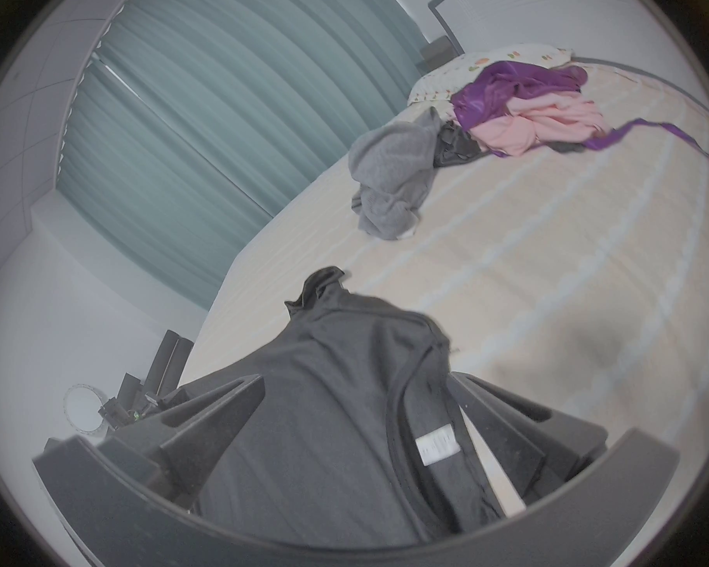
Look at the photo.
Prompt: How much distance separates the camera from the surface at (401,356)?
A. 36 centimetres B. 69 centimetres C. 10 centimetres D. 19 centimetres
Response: D

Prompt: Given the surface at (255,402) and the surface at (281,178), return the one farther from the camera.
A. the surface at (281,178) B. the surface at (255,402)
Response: A

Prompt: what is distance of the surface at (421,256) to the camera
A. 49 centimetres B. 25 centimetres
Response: B

